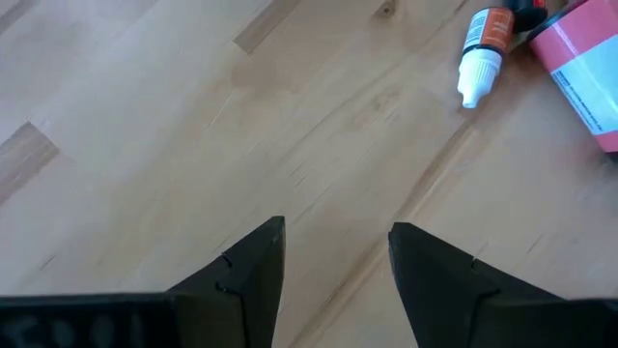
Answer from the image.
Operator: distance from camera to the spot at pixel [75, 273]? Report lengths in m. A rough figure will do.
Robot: approx. 0.14 metres
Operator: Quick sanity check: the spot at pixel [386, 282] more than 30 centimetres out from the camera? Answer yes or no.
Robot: no
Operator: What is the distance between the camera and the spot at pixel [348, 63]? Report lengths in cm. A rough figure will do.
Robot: approx. 16 centimetres
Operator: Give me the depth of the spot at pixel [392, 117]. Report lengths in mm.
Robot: approx. 155 millimetres
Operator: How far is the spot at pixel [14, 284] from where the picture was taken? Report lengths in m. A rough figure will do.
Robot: approx. 0.14 metres
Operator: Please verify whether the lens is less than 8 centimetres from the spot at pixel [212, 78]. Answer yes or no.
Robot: no
